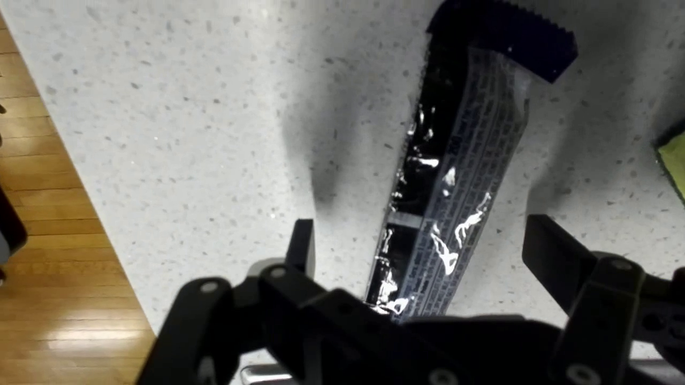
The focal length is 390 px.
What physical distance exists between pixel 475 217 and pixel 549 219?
28mm

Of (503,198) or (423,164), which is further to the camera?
(503,198)

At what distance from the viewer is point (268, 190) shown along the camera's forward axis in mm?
170

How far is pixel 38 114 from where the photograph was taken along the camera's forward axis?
112.4 centimetres

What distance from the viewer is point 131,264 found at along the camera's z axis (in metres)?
0.197

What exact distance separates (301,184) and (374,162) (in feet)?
0.108

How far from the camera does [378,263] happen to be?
6.65 inches

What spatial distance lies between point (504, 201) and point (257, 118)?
0.108 meters

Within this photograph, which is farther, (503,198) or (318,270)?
(318,270)

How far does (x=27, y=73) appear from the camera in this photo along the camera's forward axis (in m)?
1.066

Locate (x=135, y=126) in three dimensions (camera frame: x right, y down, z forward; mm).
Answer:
(-86, -25, 159)

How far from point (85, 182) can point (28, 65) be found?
5.1cm

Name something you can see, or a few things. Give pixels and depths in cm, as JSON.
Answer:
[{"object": "wrapped bar", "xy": [455, 177], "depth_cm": 14.1}]

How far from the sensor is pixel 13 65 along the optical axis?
3.463 feet

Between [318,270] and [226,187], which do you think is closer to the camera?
[226,187]

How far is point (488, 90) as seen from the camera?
12.6cm

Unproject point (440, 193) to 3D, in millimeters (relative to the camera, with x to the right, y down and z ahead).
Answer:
(35, 2, 145)

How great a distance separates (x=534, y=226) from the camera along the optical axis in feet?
0.490
